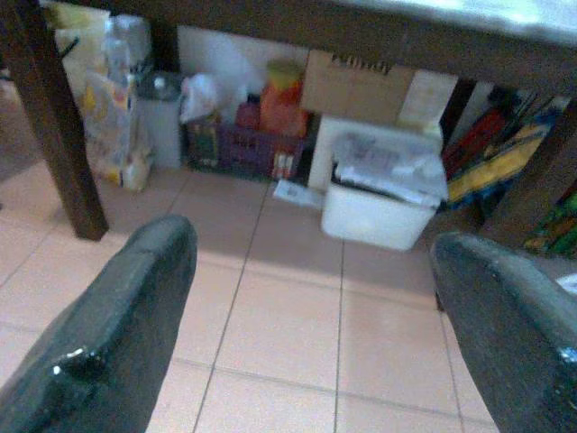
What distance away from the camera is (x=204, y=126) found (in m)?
1.192

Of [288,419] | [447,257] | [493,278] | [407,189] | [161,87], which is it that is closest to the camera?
[493,278]

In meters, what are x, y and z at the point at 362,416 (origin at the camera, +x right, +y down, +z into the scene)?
(0.153, 0.437, 0.799)

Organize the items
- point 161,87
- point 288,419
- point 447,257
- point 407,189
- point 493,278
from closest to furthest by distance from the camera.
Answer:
point 493,278
point 447,257
point 288,419
point 407,189
point 161,87

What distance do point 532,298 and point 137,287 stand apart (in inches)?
2.84

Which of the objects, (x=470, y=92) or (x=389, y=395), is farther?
(x=470, y=92)

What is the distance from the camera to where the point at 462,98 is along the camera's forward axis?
3.937 feet

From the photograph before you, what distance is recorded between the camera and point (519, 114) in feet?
4.099

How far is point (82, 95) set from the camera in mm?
1032

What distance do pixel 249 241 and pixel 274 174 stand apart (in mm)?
308

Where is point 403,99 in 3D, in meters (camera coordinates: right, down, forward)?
(0.324, -0.340, 1.074)

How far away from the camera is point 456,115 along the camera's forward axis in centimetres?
124.1

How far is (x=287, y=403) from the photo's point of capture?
79.4 cm

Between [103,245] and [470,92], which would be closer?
[103,245]

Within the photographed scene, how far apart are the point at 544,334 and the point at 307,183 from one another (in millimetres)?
1235

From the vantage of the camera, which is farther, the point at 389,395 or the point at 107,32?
the point at 107,32

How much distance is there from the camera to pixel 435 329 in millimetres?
964

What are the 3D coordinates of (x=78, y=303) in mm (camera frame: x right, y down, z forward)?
(-37, 15, 63)

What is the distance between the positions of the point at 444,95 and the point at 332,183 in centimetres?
43.4

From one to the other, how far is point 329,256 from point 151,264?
3.389 feet

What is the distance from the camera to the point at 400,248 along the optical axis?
112.2 cm

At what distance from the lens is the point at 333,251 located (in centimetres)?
110.6

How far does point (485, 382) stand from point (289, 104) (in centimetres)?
112.5
